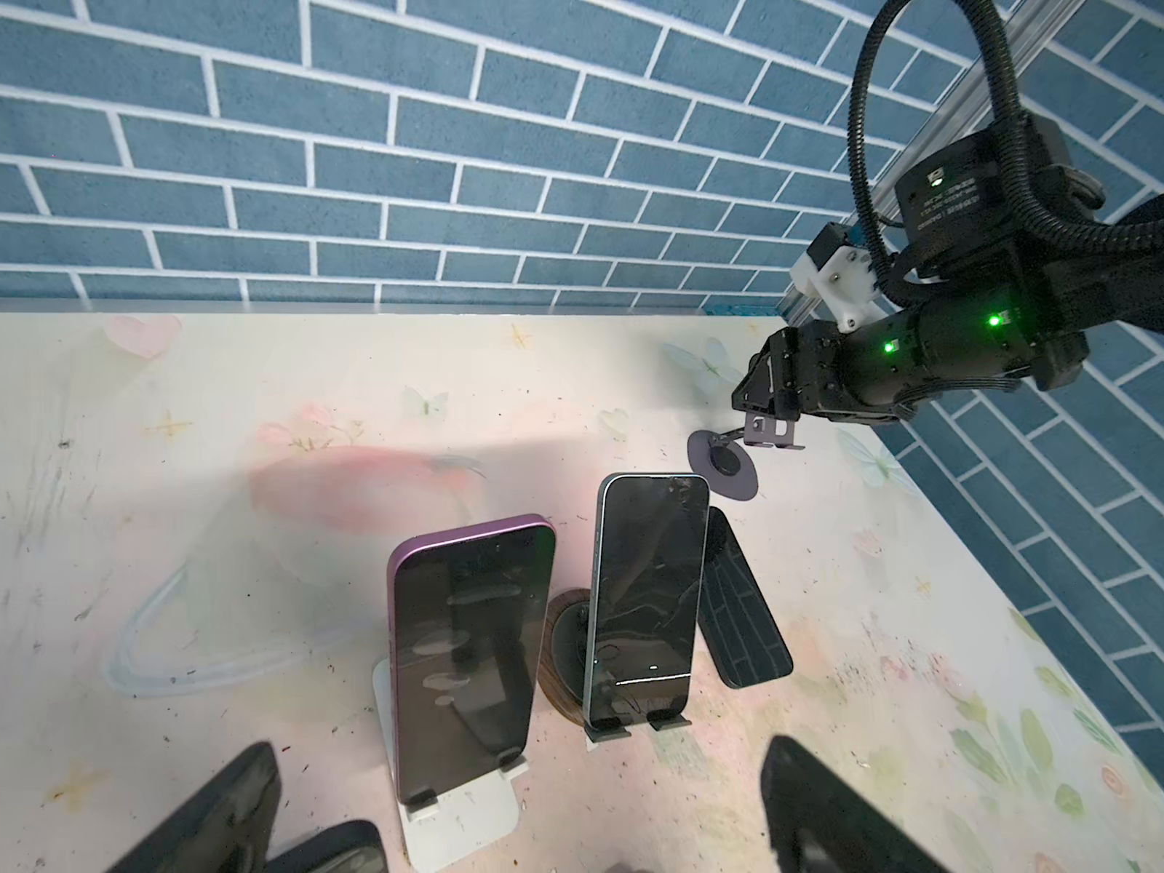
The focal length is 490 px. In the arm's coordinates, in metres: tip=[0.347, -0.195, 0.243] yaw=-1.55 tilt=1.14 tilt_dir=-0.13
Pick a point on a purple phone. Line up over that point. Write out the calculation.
Purple phone: at (470, 577)
Where the gripper would land: (401, 817)
Offset right in the picture: about 0.002 m
Offset up in the picture: about 0.067 m
Picture right, in the arm's axes = (cos(yaw), sin(yaw)) = (cos(-1.55), sin(-1.55)) = (0.021, -1.000)
Picture up, in the arm's axes = (-sin(yaw), cos(yaw)) = (1.000, 0.021)
Move = offset right * picture right + offset up * picture up = 0.002 * (0.021, -1.000) + 0.067 * (1.000, 0.021) = (0.067, -0.001) m
Target = tip + move = (0.347, -0.195) + (0.067, -0.001) = (0.414, -0.196) m
Distance to move = sqrt(0.067^2 + (-0.001)^2) = 0.067 m
Lined up to begin with (within 0.02 m)? 0.067 >= 0.02, so no
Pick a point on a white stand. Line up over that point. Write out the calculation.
White stand: at (474, 813)
Where the gripper would land: (401, 817)
Offset right in the picture: about 0.045 m
Offset up in the picture: about 0.005 m
Picture right, in the arm's axes = (cos(yaw), sin(yaw)) = (cos(-1.55), sin(-1.55)) = (0.021, -1.000)
Picture up, in the arm's axes = (-sin(yaw), cos(yaw)) = (1.000, 0.021)
Move = offset right * picture right + offset up * picture up = 0.045 * (0.021, -1.000) + 0.005 * (1.000, 0.021) = (0.006, -0.045) m
Target = tip + move = (0.347, -0.195) + (0.006, -0.045) = (0.353, -0.240) m
Distance to move = sqrt(0.006^2 + (-0.045)^2) = 0.045 m
Lined up to begin with (within 0.02 m)? 0.045 >= 0.02, so no
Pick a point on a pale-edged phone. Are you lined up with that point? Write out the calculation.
Pale-edged phone: at (649, 519)
Where the gripper would land: (401, 817)
Offset right in the picture: about 0.110 m
Offset up in the picture: about 0.128 m
Picture right, in the arm's axes = (cos(yaw), sin(yaw)) = (cos(-1.55), sin(-1.55)) = (0.021, -1.000)
Picture up, in the arm's axes = (-sin(yaw), cos(yaw)) = (1.000, 0.021)
Move = offset right * picture right + offset up * picture up = 0.110 * (0.021, -1.000) + 0.128 * (1.000, 0.021) = (0.130, -0.107) m
Target = tip + move = (0.347, -0.195) + (0.130, -0.107) = (0.477, -0.302) m
Distance to move = sqrt(0.130^2 + (-0.107)^2) = 0.168 m
Lined up (within 0.02 m)? 0.168 >= 0.02, so no
